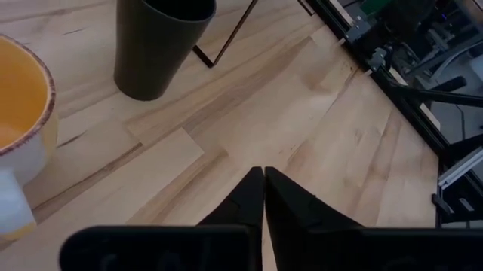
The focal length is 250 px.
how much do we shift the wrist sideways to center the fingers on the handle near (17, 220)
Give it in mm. left: 131 mm
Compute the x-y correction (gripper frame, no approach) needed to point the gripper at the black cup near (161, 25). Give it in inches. left: 2.9 in, up: 2.9 in
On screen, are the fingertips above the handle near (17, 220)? yes
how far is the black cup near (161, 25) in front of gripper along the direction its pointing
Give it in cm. 10.7 cm
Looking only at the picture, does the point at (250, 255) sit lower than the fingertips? yes
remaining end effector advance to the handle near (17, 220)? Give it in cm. 1.0 cm
